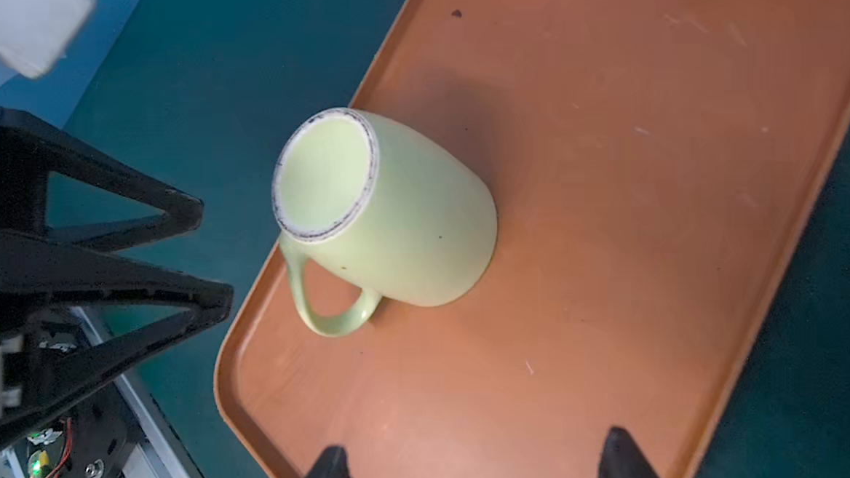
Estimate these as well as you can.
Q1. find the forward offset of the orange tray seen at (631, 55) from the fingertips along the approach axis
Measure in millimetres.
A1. around 219 millimetres

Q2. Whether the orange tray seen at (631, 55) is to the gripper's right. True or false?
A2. true

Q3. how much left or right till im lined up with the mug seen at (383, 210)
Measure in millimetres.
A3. left 30 millimetres

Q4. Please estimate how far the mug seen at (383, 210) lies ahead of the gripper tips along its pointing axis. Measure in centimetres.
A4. around 13.1 centimetres

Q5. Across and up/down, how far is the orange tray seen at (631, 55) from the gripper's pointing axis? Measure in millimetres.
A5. right 102 millimetres / up 30 millimetres

